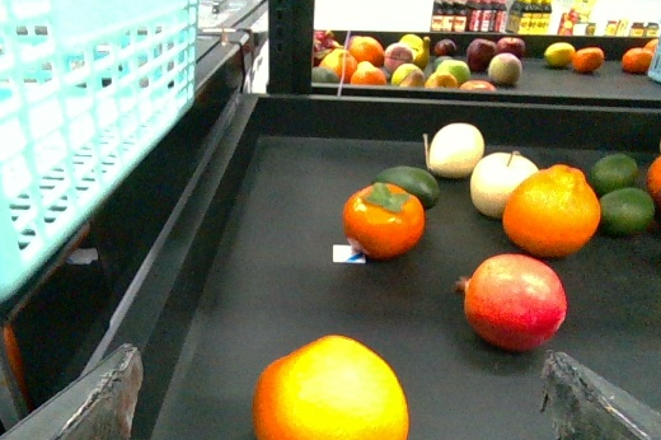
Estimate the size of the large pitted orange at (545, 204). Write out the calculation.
True size ≈ 9.5 cm
Opposite edges: (530, 177), (573, 252)
Size in pixels = √((573 − 530)² + (252 − 177)²) = 86 px
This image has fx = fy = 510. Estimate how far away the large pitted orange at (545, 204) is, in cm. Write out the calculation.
Distance from the camera = focal length × true size ÷ size in pixels = 510 × 9.5 ÷ 86 = 56.3 cm
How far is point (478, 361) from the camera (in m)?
0.431
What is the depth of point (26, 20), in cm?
20.6
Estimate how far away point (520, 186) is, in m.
0.585
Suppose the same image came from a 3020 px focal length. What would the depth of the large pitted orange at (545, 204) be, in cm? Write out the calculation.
Distance from the camera = focal length × true size ÷ size in pixels = 3020 × 9.5 ÷ 86 = 333.6 cm
